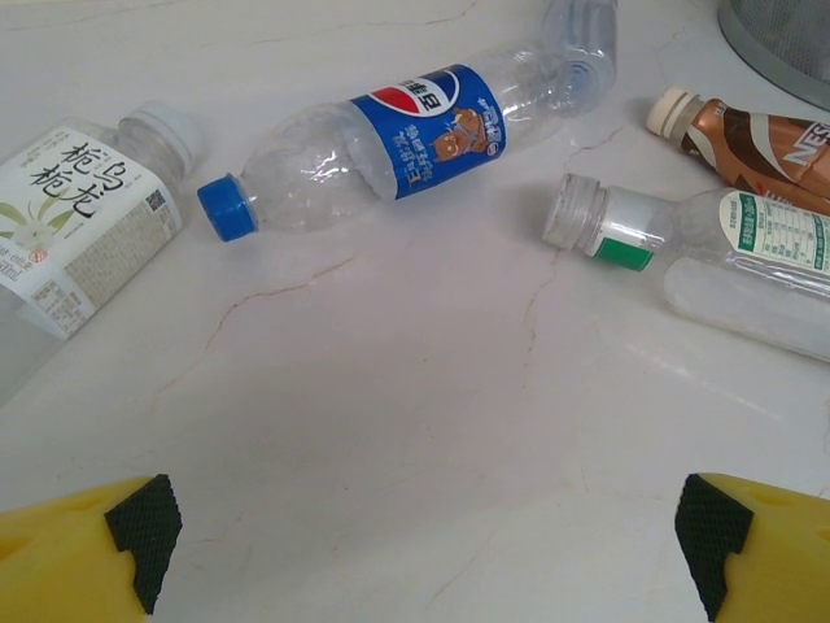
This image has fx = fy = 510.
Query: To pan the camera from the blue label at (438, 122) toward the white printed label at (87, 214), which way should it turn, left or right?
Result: Left
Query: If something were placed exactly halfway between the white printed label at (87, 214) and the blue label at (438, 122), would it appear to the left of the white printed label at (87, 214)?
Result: No
